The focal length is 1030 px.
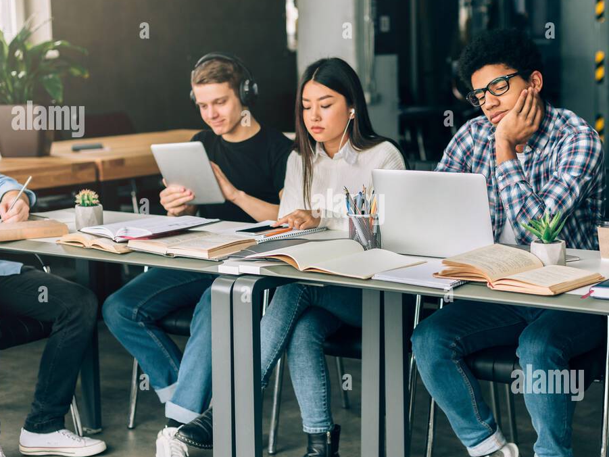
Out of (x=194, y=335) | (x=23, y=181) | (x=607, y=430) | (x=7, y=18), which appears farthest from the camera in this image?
(x=7, y=18)

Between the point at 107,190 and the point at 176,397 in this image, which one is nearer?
the point at 176,397

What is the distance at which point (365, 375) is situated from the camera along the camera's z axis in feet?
8.83

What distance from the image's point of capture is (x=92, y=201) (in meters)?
2.96

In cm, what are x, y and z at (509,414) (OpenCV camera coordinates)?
(62, 56, 308)

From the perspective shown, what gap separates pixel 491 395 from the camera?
324 centimetres

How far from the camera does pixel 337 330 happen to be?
2.80 metres

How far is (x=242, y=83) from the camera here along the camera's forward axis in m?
3.50

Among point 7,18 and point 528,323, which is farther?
point 7,18

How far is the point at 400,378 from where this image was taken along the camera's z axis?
265 cm

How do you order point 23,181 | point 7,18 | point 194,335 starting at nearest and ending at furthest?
point 194,335 → point 23,181 → point 7,18

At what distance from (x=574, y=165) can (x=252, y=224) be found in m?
0.95

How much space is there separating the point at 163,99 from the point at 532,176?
173 inches

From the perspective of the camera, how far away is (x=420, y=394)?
3.72m

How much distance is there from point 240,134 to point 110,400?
1054 millimetres

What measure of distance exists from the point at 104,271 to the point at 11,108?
871 millimetres

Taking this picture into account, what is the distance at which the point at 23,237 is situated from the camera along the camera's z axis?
9.43 ft

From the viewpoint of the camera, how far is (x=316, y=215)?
301cm

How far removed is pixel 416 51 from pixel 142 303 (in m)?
4.37

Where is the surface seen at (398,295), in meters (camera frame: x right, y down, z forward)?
(0.24, 0.17, 2.61)

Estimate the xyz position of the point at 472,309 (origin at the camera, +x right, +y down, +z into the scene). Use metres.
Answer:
(0.43, 0.21, 2.60)

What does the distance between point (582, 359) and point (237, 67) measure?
1636mm

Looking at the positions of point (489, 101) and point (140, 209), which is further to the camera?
point (140, 209)
